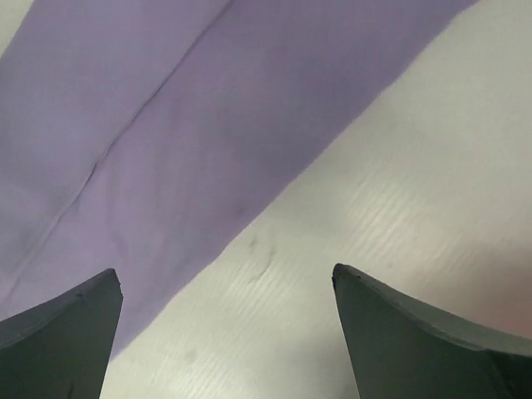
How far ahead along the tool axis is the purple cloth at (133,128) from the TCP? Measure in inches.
6.3
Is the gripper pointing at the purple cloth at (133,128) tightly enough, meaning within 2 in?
no
